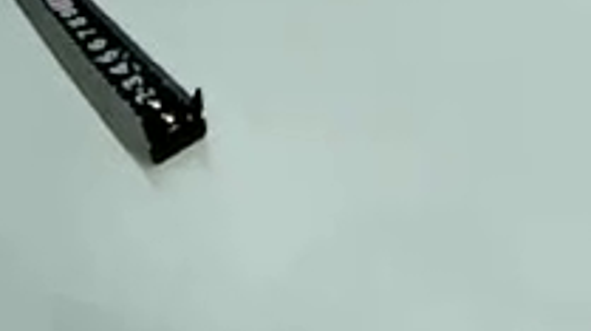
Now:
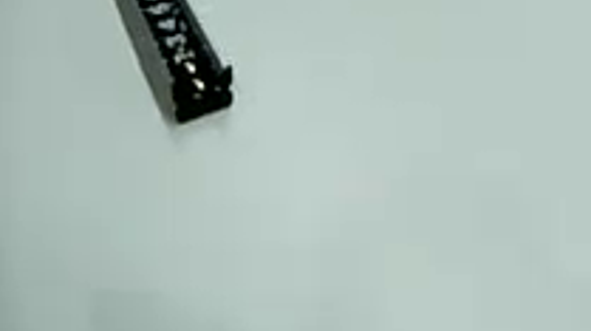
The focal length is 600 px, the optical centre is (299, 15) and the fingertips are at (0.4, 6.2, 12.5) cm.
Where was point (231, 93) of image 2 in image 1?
[204, 122]
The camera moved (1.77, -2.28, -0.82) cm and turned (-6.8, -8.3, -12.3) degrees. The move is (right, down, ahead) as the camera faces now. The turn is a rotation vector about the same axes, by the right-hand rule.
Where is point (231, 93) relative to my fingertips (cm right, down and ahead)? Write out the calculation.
Match in image 1: (204, 122)
Lens distortion: small
With the camera's turn undone = (204, 122) rotated by (6.8, 8.3, 12.3) degrees = (279, 36)
Shift in y = 36 − 93 = -57 px
Pixels from centre = 36 − 15 = 21 px
Depth = (focal length × move down − pixels from centre × move ahead) ÷ shift = (600 × (-2.28) − 21 × (-0.82)) ÷ (-57) = (-1368 − (-17.22)) ÷ (-57) = -1350.78 ÷ (-57) = 23.7 cm
Right of the camera = (x − centre x) × depth ÷ focal length = (231 − 299) × 23.7 ÷ 600 = -2.7 cm
Down from the camera = (y − centre y) × depth ÷ focal length = (93 − 15) × 23.7 ÷ 600 = 3.1 cm
Offset = (right, down, depth) − fingertips = (-2.7, 3.1, 23.7) − (0.4, 6.2, 12.5) = (-3.1, -3.1, 11.2) cm
If I closed now, would that point be between the fingertips? no
